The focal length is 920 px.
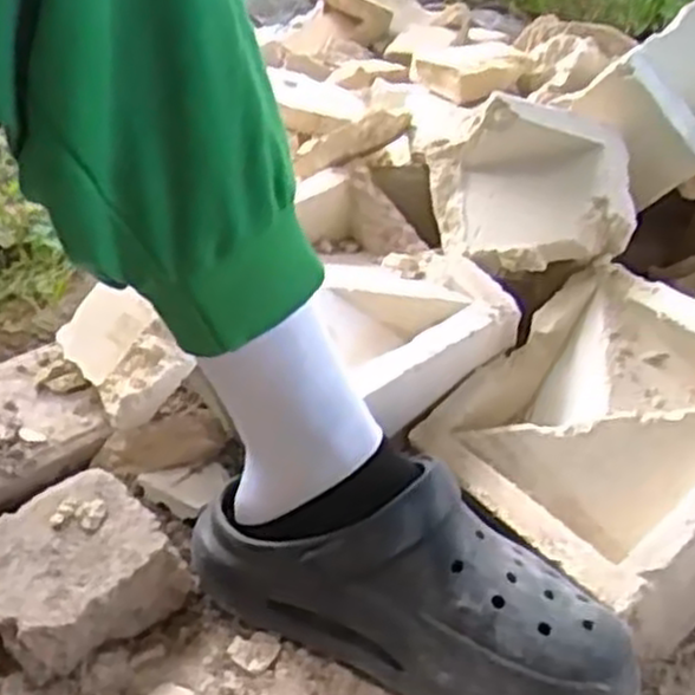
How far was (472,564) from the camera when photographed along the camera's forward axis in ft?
1.627

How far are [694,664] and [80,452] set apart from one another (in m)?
0.420

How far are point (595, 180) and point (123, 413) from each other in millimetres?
369

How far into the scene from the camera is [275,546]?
52.3 centimetres

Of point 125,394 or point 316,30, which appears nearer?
point 125,394

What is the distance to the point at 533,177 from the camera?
0.684 metres

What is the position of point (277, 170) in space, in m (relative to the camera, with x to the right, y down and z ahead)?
(-0.033, -0.083, 0.436)

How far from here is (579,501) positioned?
59.9 centimetres

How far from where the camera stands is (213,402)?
0.713 metres

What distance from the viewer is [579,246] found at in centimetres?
65.5

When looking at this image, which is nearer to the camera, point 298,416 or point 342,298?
point 298,416

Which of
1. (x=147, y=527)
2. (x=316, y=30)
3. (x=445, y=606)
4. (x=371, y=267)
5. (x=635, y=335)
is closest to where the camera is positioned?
(x=445, y=606)

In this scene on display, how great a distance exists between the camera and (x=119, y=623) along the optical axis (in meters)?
0.549

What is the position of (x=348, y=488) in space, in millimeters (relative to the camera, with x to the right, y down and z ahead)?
(0, 80, 520)

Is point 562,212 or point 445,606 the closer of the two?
point 445,606

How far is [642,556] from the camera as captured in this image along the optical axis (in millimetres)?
527

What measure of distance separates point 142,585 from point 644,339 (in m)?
0.366

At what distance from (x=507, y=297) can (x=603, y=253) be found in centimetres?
8.0

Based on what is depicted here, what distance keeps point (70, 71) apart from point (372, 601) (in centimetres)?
31.1

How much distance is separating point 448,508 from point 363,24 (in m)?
0.832

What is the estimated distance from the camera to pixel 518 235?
0.658 meters

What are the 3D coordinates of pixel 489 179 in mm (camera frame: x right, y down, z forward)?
(105, -124, 688)

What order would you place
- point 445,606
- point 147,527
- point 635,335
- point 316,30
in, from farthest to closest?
point 316,30
point 635,335
point 147,527
point 445,606
